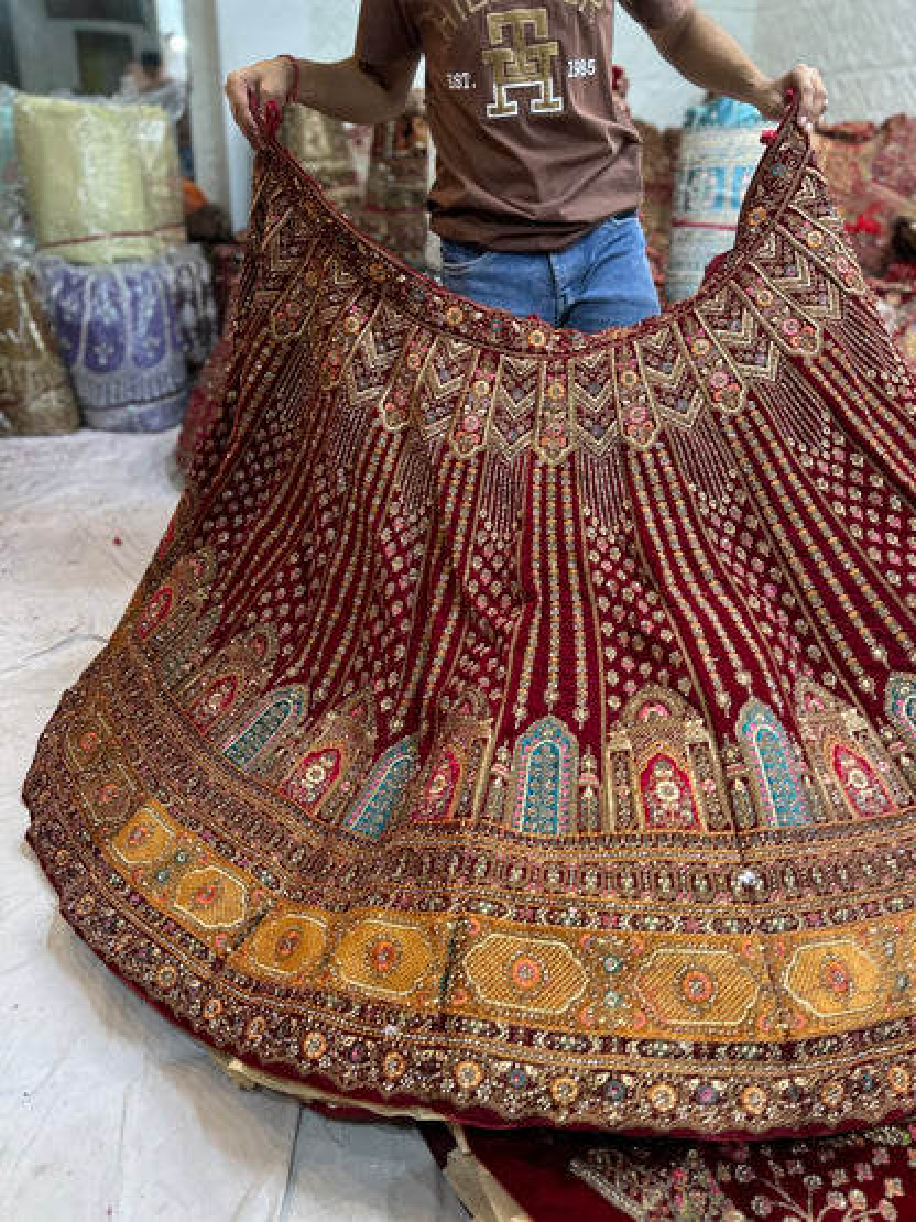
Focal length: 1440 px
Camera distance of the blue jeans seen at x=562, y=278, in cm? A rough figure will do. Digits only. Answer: 239
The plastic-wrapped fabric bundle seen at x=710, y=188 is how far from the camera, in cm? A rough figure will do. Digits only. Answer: 410
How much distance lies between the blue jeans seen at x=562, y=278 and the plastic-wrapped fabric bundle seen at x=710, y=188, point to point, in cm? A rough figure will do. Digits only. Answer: 191
